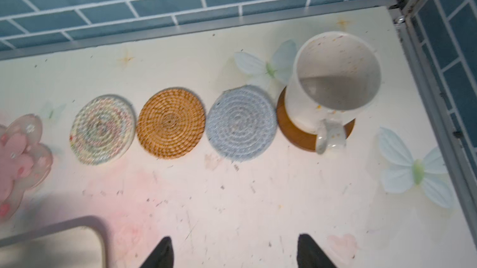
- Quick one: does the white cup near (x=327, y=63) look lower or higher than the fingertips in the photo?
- Higher.
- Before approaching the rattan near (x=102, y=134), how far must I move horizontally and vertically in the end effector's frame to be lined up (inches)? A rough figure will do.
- 8 inches to the left; 3 inches down.
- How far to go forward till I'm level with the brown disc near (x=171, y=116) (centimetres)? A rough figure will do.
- 25 centimetres.
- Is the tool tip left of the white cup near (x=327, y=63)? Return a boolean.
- True
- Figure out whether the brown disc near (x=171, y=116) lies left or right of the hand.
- Left.
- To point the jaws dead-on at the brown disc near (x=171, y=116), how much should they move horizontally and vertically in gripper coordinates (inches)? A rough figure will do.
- 4 inches to the left; 2 inches down.
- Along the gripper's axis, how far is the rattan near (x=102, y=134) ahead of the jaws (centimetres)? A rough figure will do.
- 24 centimetres.
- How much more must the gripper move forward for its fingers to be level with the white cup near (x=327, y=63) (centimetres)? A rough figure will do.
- 22 centimetres.
